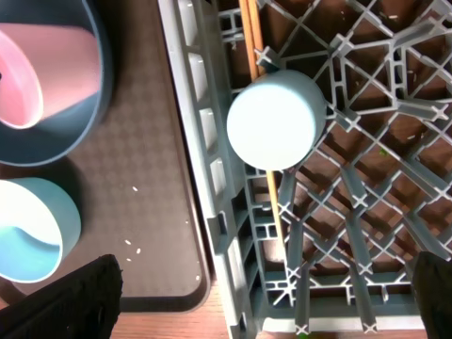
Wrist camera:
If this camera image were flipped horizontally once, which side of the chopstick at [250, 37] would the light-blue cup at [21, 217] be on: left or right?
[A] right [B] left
A
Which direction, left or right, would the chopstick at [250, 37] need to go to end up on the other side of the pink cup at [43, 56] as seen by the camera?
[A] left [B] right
A
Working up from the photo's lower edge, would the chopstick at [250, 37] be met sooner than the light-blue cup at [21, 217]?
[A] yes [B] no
B
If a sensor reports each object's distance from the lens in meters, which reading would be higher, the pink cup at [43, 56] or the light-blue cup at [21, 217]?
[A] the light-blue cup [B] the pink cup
A
